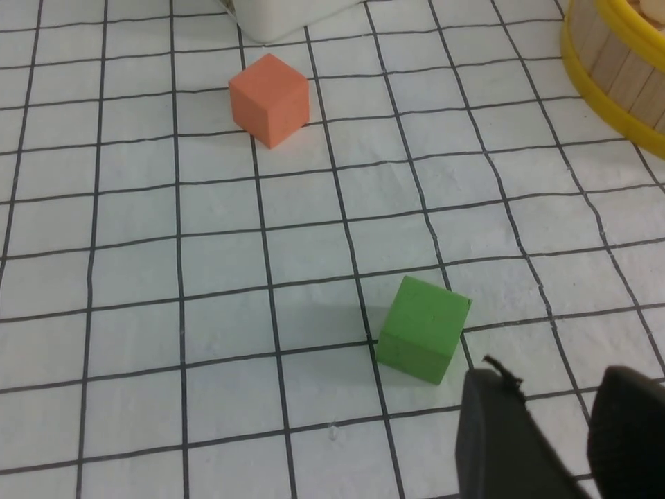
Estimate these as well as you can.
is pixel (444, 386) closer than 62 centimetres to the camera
Yes

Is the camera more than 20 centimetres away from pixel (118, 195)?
Yes

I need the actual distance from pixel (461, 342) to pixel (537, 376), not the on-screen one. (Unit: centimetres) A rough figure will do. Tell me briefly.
Best guess: 4 centimetres.

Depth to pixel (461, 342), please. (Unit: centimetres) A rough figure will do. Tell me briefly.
Pixel (461, 342) sits about 33 centimetres away.

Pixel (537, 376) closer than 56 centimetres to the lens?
Yes

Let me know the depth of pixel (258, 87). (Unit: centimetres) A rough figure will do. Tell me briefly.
37 centimetres from the camera.

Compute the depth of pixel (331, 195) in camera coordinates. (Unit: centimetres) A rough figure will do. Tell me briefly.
Its depth is about 38 centimetres.

